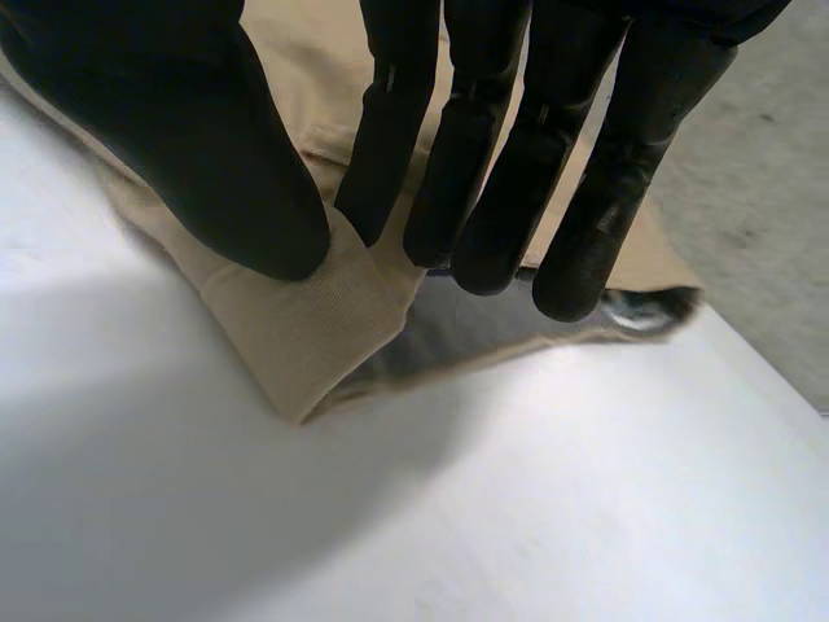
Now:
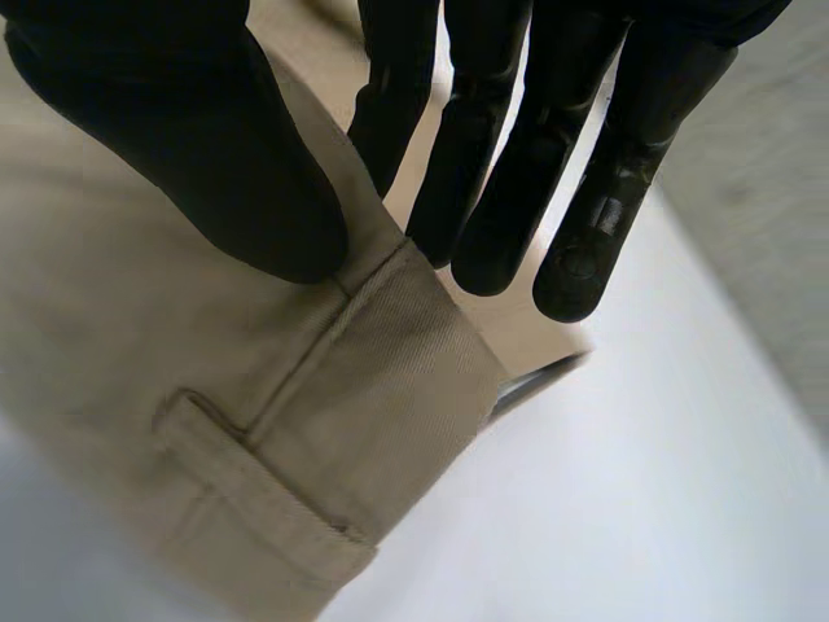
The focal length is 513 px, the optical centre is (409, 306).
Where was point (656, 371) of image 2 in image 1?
[720, 450]
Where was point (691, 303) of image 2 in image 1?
[725, 365]
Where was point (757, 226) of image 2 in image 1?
[771, 270]
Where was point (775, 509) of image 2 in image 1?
out of view
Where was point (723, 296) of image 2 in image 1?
[752, 353]
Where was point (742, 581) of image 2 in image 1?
out of view
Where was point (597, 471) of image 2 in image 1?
[705, 605]
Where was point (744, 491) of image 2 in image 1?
out of view
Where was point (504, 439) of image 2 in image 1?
[574, 579]
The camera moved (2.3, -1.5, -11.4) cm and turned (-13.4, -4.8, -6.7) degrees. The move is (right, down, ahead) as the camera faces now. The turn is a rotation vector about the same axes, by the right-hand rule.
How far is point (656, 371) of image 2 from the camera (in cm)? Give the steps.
Match in image 1: (720, 450)
Lens distortion: small
Corrected for the turn = (720, 450) rotated by (13.4, 4.8, 6.7) degrees = (753, 368)
Parallax in x = 753 - 656 = 97 px
Pixels from centre = 753 - 409 = 344 px
Depth = (focal length · move right - pixels from centre · move ahead) / parallax = (513 · 2.3 - 344 · (-11.4)) / 97 = (1179.9 - (-3921.6)) / 97 = 5101.5 / 97 = 52.6 cm
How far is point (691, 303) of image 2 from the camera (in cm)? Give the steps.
Match in image 1: (725, 365)
Lens distortion: small
Corrected for the turn = (725, 365) rotated by (13.4, 4.8, 6.7) degrees = (782, 286)
Parallax in x = 782 - 691 = 91 px
Pixels from centre = 782 - 409 = 373 px
Depth = (focal length · move right - pixels from centre · move ahead) / parallax = (513 · 2.3 - 373 · (-11.4)) / 91 = (1179.9 - (-4252.2)) / 91 = 5432.1 / 91 = 59.7 cm
